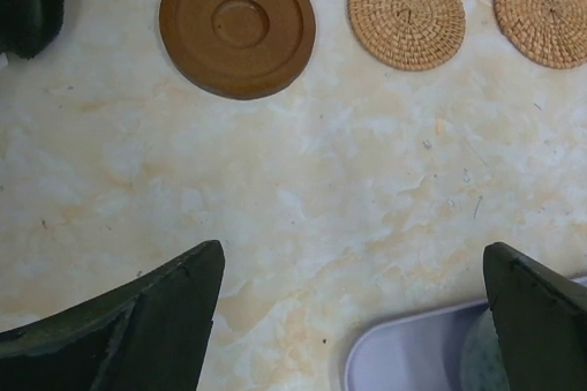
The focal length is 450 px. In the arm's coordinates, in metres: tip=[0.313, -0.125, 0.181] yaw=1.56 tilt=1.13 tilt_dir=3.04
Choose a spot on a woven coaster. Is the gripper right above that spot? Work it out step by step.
Woven coaster: pixel (405, 6)
Where the gripper would land: (310, 284)
Offset right in the picture ≈ 0.068 m
Offset up in the picture ≈ 0.216 m
Picture right, in the arm's axes = (cos(yaw), sin(yaw)) = (cos(1.56), sin(1.56)) = (0.011, 1.000)
Picture up, in the arm's axes = (-sin(yaw), cos(yaw)) = (-1.000, 0.011)
Move = offset right × picture right + offset up × picture up = 0.068 × (0.011, 1.000) + 0.216 × (-1.000, 0.011) = (-0.215, 0.070) m
New position = tip + move = (0.313, -0.125) + (-0.215, 0.070) = (0.098, -0.055) m
Length of the move = √((-0.215)² + 0.070²) = 0.226 m
Lined up (within 0.02 m)? 0.226 ≥ 0.02, so no
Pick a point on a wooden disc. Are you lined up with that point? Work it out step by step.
Wooden disc: pixel (238, 28)
Where the gripper would land: (310, 284)
Offset right in the picture ≈ -0.059 m
Offset up in the picture ≈ 0.180 m
Picture right, in the arm's axes = (cos(yaw), sin(yaw)) = (cos(1.56), sin(1.56)) = (0.011, 1.000)
Picture up, in the arm's axes = (-sin(yaw), cos(yaw)) = (-1.000, 0.011)
Move = offset right × picture right + offset up × picture up = -0.059 × (0.011, 1.000) + 0.180 × (-1.000, 0.011) = (-0.181, -0.057) m
New position = tip + move = (0.313, -0.125) + (-0.181, -0.057) = (0.132, -0.182) m
Length of the move = √((-0.181)² + (-0.057)²) = 0.190 m
Lined up (within 0.02 m)? 0.190 ≥ 0.02, so no
